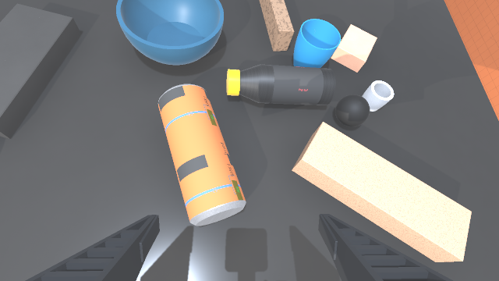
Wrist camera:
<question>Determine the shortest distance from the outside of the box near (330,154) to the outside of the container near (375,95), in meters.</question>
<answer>0.080</answer>
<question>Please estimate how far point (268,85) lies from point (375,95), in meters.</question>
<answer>0.140</answer>
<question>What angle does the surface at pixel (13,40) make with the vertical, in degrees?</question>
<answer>90</answer>
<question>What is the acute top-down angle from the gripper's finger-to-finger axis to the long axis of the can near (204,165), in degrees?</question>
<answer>70</answer>
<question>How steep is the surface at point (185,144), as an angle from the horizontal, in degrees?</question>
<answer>29</answer>
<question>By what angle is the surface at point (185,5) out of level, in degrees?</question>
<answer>62</answer>
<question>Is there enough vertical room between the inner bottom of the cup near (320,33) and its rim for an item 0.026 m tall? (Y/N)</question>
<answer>Y</answer>
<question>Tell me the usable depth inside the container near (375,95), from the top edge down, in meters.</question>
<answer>0.022</answer>
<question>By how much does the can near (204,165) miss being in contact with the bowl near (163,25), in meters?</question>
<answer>0.041</answer>
